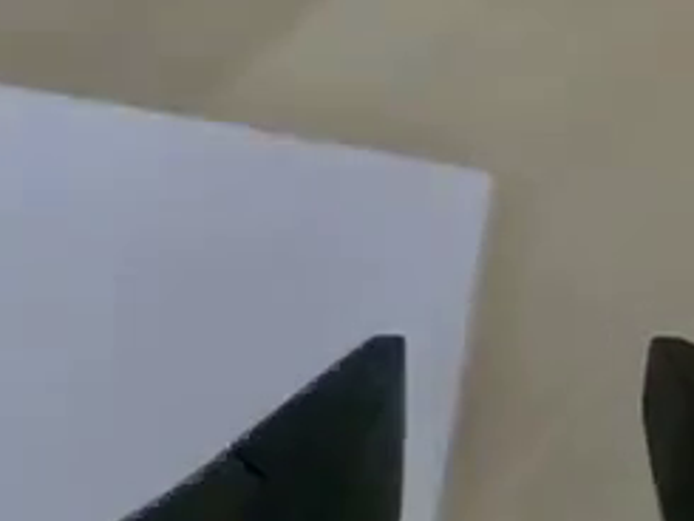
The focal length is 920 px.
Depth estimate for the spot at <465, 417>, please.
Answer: 14.9 cm
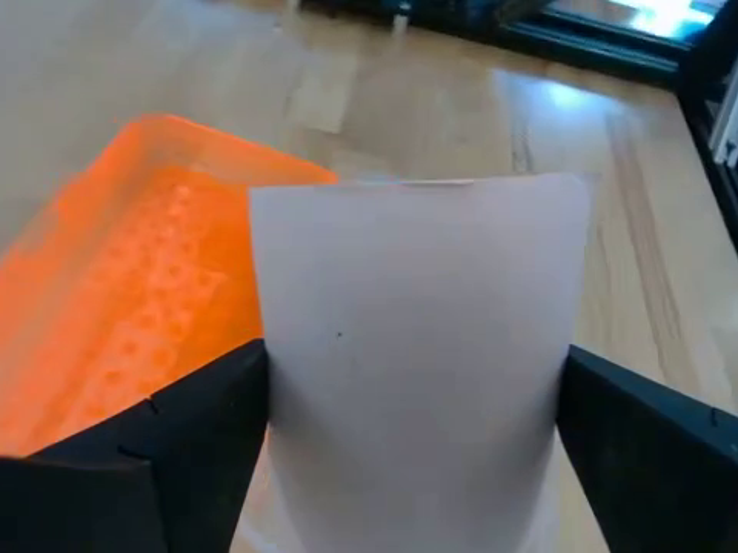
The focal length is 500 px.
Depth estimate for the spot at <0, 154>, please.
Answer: 31.9 cm
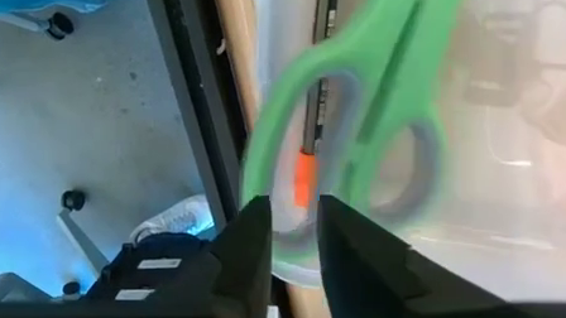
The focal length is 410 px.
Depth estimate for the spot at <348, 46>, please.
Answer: 11.3 cm
